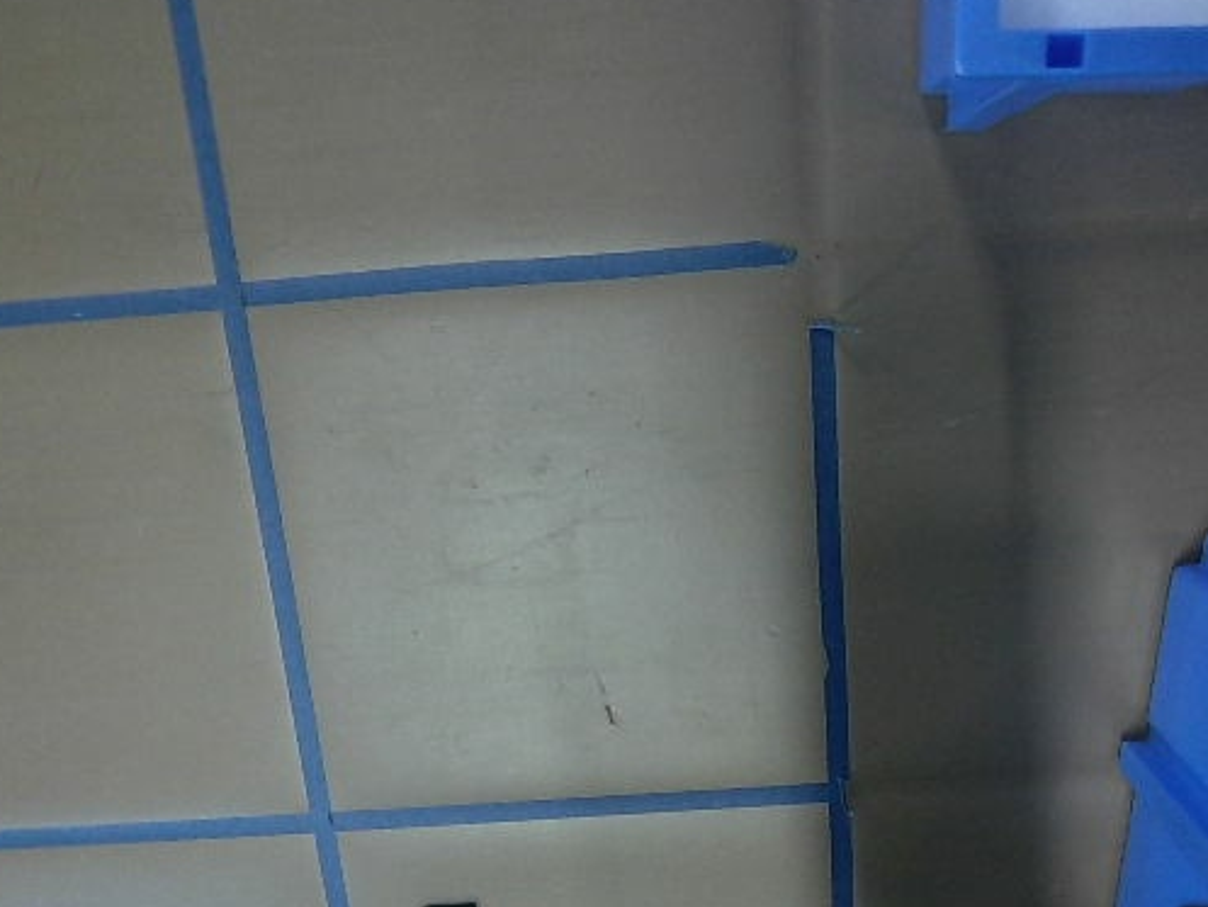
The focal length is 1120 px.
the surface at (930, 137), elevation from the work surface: 0.0 centimetres
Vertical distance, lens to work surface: 47.1 centimetres
